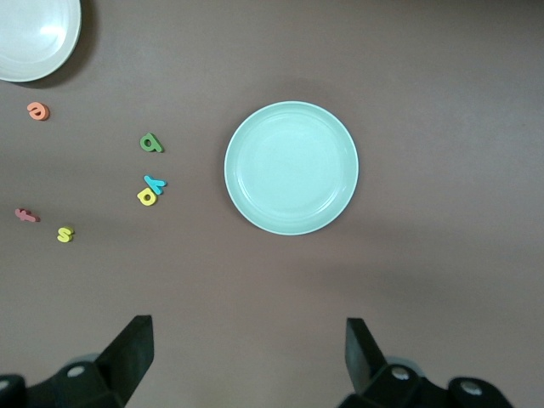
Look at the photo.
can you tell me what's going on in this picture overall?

it's a view down onto a plain greyish-brown surface with a mint-coloured plate and part of a white plate in the corner. some small colourful pieces, several shaped like letters, are scattered on the left. two black gripper fingers poke in from the bottom edge.

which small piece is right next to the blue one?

a yellow letter-shaped piece

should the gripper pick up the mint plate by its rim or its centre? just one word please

rim

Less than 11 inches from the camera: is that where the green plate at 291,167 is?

No

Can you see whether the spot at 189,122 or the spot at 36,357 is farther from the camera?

spot at 36,357

